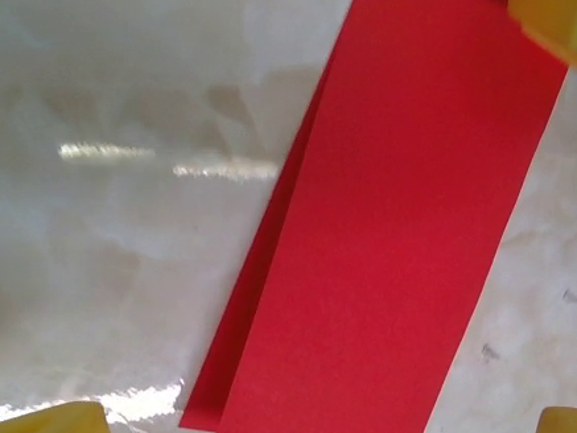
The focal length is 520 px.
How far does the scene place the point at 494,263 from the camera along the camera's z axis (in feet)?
0.63

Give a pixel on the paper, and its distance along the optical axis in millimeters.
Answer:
(394, 211), 164 millimeters

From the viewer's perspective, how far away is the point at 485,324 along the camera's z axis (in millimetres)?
195

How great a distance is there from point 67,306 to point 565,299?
0.653 ft

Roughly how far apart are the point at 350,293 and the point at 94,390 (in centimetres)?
7.7

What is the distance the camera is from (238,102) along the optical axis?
0.14m

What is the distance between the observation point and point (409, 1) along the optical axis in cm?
15.5

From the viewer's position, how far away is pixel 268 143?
5.53 inches

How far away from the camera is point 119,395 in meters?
0.13

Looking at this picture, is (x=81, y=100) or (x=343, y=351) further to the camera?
(x=343, y=351)

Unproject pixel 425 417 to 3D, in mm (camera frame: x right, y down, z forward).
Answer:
(50, 74, 184)

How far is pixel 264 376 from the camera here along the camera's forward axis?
150 mm

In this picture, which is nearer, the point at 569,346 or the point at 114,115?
the point at 114,115

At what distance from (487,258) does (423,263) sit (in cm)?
3.3

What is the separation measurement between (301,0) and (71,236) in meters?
0.08

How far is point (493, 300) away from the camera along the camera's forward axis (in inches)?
7.70

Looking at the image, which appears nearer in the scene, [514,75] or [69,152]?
[69,152]

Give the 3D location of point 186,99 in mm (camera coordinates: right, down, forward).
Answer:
(-24, -28, 128)
